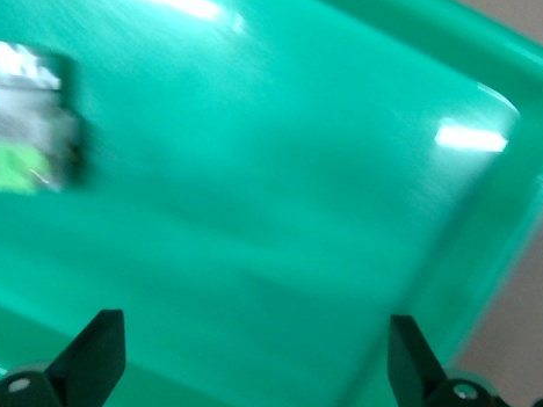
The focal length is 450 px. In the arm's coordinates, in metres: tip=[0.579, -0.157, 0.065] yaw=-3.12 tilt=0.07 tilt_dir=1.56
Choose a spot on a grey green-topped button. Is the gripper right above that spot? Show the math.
Grey green-topped button: pixel (16, 121)
Where the gripper would land: (266, 269)
Gap right in the image ~ -0.102 m
Gap up in the image ~ 0.080 m
Image right, in the arm's axes = (cos(yaw), sin(yaw)) = (cos(-3.12), sin(-3.12)) = (-1.000, -0.022)
Image up, in the arm's axes = (-sin(yaw), cos(yaw)) = (0.022, -1.000)
Move = gap right * image right + gap up * image up = -0.102 * (-1.000, -0.022) + 0.080 * (0.022, -1.000) = (0.104, -0.078) m
Target = tip + move = (0.579, -0.157) + (0.104, -0.078) = (0.683, -0.235) m
Distance to move = sqrt(0.104**2 + (-0.078)**2) = 0.130 m
Lined up (within 0.02 m)? 0.130 >= 0.02, so no
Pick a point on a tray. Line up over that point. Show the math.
Tray: pixel (525, 84)
Where the gripper would land: (266, 269)
Gap right in the image ~ 0.119 m
Gap up in the image ~ 0.091 m
Image right, in the arm's axes = (cos(yaw), sin(yaw)) = (cos(-3.12), sin(-3.12)) = (-1.000, -0.022)
Image up, in the arm's axes = (-sin(yaw), cos(yaw)) = (0.022, -1.000)
Move = gap right * image right + gap up * image up = 0.119 * (-1.000, -0.022) + 0.091 * (0.022, -1.000) = (-0.117, -0.094) m
Target = tip + move = (0.579, -0.157) + (-0.117, -0.094) = (0.462, -0.251) m
Distance to move = sqrt((-0.117)**2 + (-0.094)**2) = 0.150 m
Lined up before the move (within 0.02 m)? 0.150 >= 0.02, so no
